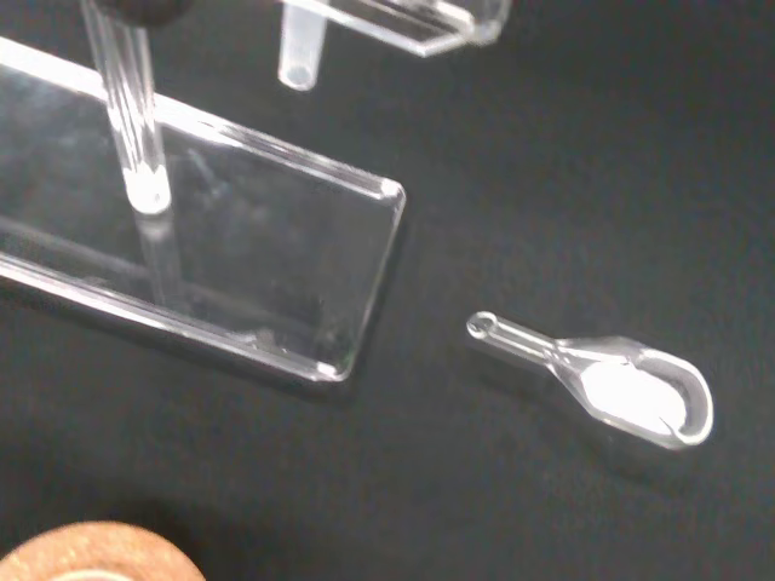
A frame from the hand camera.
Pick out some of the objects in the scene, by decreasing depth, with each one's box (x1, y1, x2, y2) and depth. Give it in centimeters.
- clear glass scoop: [467, 312, 713, 449]; 31.0 cm
- clear plastic tray: [0, 39, 404, 381]; 30.8 cm

